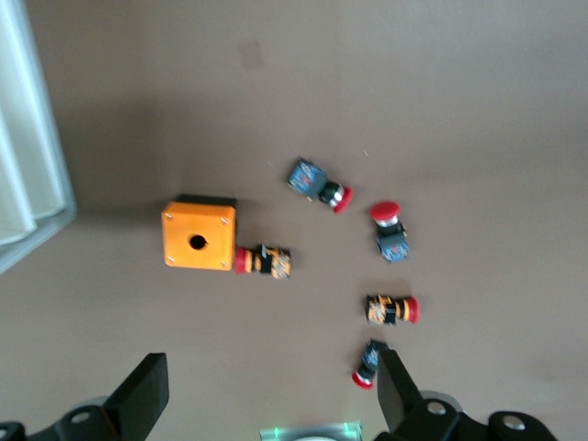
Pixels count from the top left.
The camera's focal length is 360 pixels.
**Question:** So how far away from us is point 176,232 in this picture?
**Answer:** Approx. 41.7 cm

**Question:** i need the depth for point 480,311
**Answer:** Approx. 55.5 cm

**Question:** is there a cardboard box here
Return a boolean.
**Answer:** False

